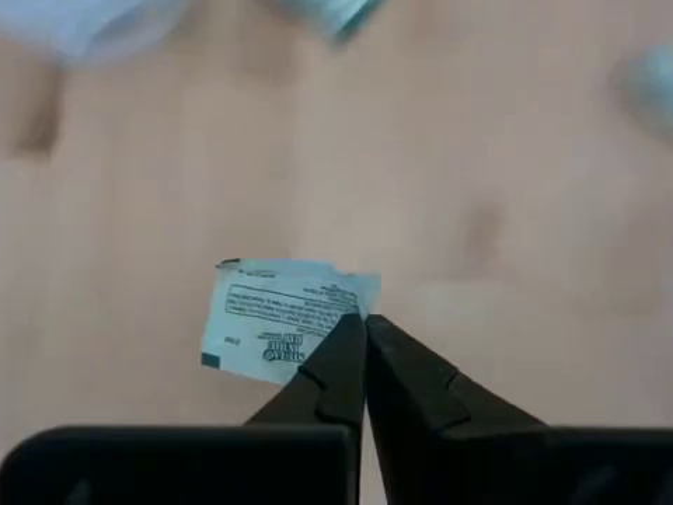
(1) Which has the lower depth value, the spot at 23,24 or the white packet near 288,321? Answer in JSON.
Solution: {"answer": "white packet near 288,321"}
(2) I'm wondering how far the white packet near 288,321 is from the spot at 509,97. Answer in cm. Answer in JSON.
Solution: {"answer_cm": 13.3}
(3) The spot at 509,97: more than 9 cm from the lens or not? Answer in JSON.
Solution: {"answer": true}
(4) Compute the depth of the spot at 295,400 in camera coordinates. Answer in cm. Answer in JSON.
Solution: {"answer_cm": 6.4}
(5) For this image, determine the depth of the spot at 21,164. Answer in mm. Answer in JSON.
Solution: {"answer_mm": 169}
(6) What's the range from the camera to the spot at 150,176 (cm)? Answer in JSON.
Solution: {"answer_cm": 17.1}
